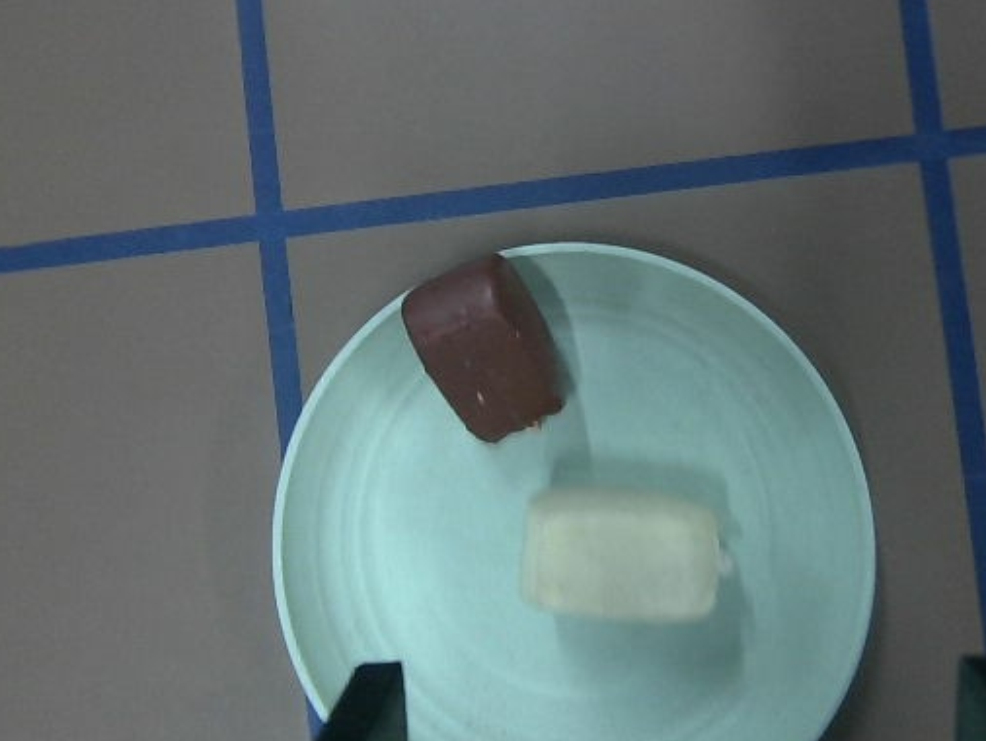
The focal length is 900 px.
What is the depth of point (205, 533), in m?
0.33
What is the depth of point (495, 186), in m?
0.33
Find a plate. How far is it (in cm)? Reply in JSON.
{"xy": [546, 714], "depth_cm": 31.8}
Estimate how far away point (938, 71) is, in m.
0.32
